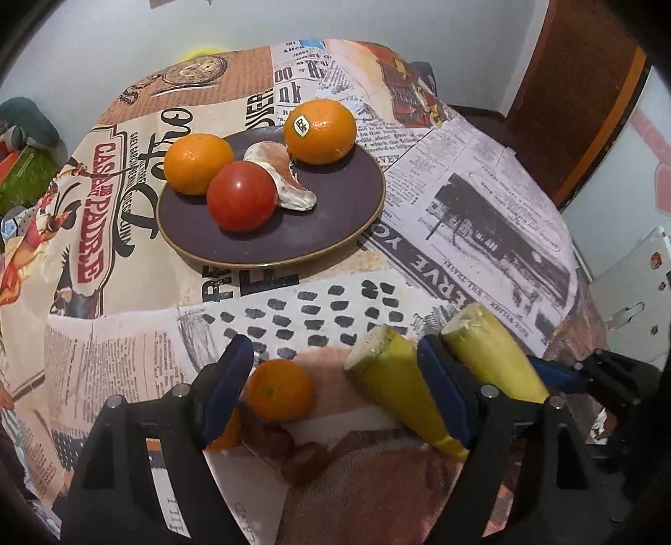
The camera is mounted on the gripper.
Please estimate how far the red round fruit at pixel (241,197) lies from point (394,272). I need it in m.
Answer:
A string stretched from the red round fruit at pixel (241,197) to point (394,272) would measure 0.115 m.
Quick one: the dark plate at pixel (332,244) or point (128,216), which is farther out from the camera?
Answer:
Of point (128,216) and the dark plate at pixel (332,244), the more distant from the viewpoint is point (128,216).
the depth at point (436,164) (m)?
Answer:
The z-distance from the camera to point (436,164) is 0.247 m.
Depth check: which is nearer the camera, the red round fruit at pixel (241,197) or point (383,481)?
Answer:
Checking the red round fruit at pixel (241,197) against point (383,481), the one with less depth is point (383,481).
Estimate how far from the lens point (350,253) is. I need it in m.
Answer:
Point (350,253) is at a depth of 0.183 m.
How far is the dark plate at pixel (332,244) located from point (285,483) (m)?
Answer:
The distance from the dark plate at pixel (332,244) to point (285,483) is 0.147 m.
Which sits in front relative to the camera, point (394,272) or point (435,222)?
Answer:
Of point (435,222) and point (394,272), the one nearer the lens is point (394,272).
